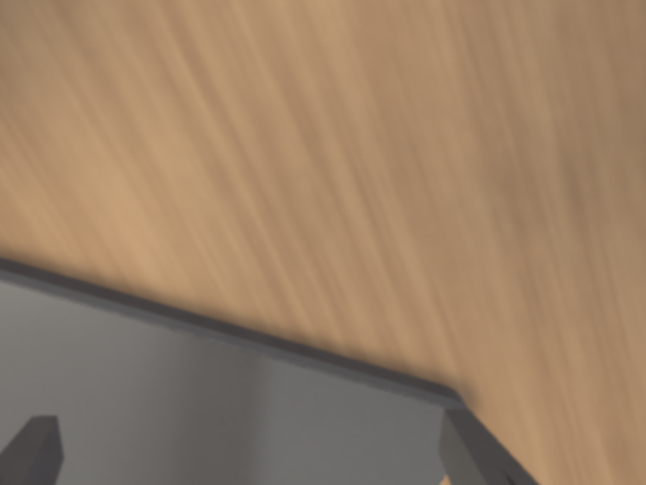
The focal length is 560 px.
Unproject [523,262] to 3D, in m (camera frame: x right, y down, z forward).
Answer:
(0.047, 0.004, 0.142)

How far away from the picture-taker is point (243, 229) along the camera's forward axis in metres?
0.130

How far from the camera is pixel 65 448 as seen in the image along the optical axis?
14.1 centimetres

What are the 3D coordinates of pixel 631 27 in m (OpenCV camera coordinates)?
(0.062, -0.044, 0.121)

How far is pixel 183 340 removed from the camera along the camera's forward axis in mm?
131

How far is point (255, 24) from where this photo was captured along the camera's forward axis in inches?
4.34

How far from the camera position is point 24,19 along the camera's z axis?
103 mm

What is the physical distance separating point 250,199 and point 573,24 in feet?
0.249

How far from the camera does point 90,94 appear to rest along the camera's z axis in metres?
0.111

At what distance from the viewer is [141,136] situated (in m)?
0.117

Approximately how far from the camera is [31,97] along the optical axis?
11.0 cm

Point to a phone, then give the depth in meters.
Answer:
[148, 414], 0.139 meters
